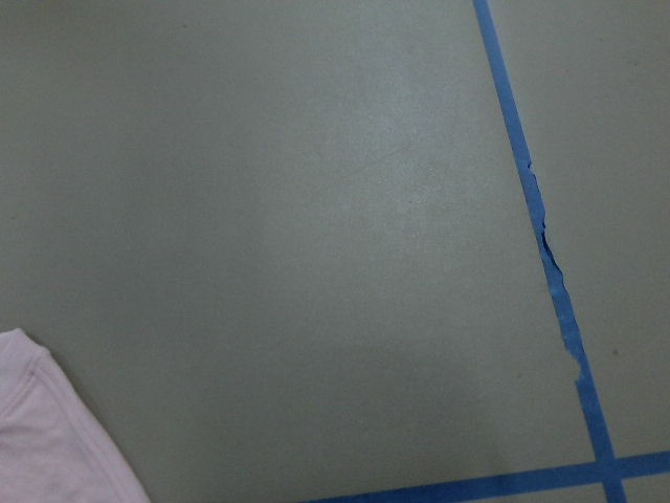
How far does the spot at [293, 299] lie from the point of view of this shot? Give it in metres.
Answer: 0.283
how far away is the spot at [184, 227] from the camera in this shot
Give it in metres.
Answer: 0.299
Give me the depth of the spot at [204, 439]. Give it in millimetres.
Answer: 258
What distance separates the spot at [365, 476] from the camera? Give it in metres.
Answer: 0.250
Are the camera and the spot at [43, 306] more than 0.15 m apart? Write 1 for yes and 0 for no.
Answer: 1
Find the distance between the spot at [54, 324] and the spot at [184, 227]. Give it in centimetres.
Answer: 9.2
